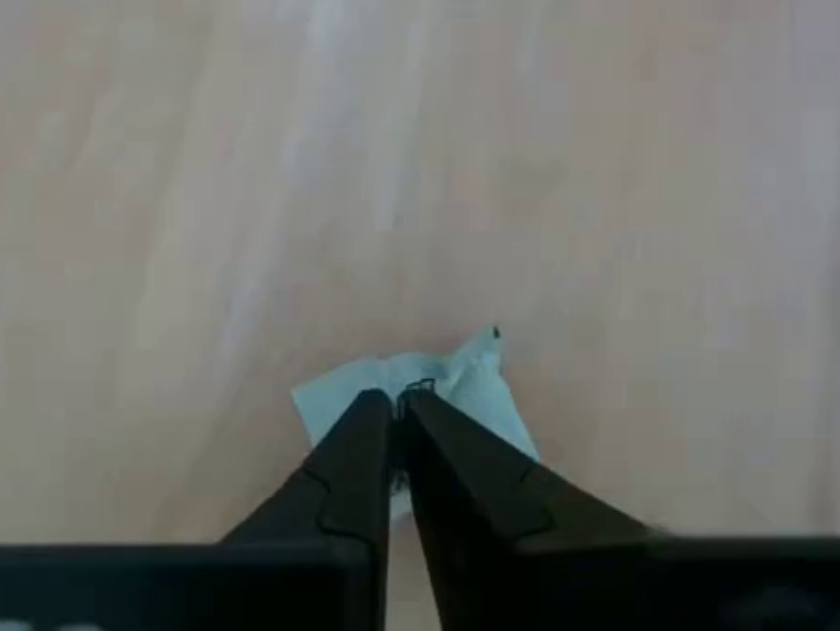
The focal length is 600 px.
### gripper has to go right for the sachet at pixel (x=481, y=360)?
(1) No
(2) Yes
(2) Yes

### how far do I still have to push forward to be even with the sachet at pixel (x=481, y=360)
1.2 cm

